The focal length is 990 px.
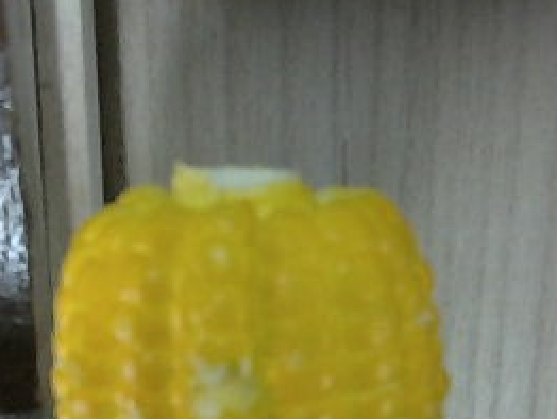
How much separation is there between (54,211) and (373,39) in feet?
0.28

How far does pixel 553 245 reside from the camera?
0.24 metres

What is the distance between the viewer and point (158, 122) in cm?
22.2

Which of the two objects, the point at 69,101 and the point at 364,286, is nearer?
the point at 364,286

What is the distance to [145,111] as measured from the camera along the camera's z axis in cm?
22.1

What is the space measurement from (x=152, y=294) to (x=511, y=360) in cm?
14.8

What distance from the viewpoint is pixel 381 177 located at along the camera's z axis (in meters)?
0.23

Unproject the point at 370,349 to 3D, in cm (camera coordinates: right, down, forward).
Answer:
(1.1, 1.7, 12.0)

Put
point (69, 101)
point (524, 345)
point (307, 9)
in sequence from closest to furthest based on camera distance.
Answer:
1. point (69, 101)
2. point (307, 9)
3. point (524, 345)

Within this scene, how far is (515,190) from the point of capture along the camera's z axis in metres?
0.24

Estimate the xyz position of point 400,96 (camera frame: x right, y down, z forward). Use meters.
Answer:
(0.027, -0.025, 0.229)

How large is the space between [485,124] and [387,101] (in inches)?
0.92

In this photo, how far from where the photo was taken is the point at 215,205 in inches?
4.91

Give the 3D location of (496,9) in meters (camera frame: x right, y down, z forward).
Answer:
(0.047, -0.043, 0.229)

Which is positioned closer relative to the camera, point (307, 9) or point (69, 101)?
point (69, 101)

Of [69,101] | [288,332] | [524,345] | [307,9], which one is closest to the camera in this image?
[288,332]

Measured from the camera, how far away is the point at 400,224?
0.13 m

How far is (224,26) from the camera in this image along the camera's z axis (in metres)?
0.22

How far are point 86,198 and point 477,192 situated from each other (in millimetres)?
95

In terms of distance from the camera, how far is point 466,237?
237 millimetres

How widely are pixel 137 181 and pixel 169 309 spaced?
11.0 cm

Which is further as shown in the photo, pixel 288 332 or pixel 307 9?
pixel 307 9
